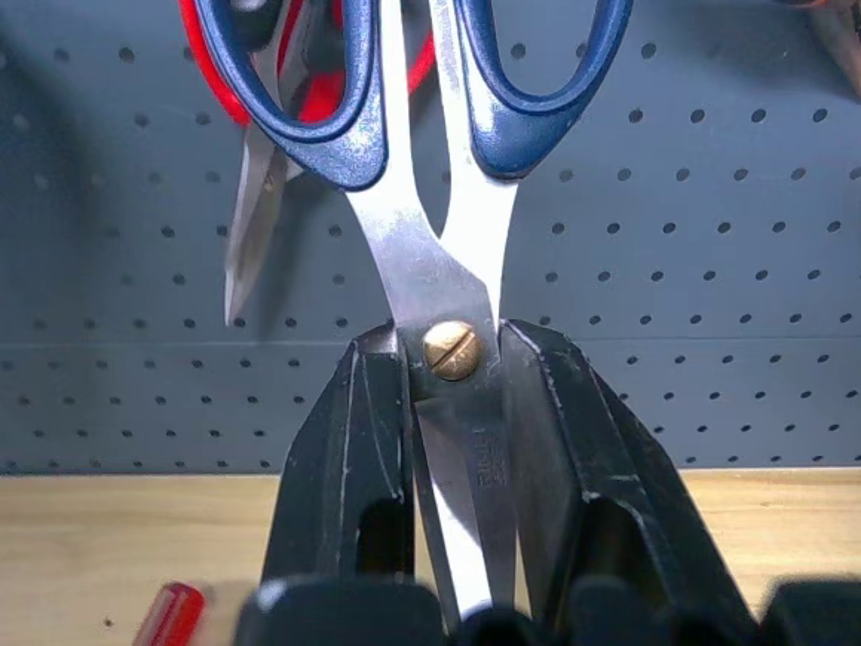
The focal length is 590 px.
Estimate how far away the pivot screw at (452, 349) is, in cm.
10.0
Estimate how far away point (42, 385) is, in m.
0.330
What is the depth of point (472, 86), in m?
0.094
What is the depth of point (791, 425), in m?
0.343
